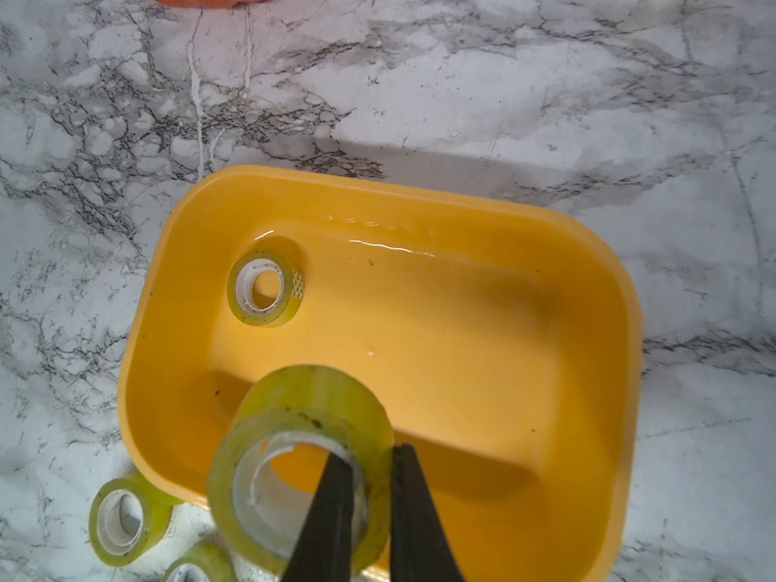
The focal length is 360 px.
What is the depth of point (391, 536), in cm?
7.1
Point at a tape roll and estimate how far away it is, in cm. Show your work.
Position in the image: (121, 542)
Edges: (94, 499), (157, 542)
Size in the image = sqrt((157 - 94)^2 + (542 - 499)^2) = 76 px
Real size ≈ 5.1 cm
Depth = focal length * real size / size in the image = 360 * 5.1 / 76 = 24.2 cm
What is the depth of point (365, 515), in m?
0.085
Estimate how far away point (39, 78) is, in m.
0.349
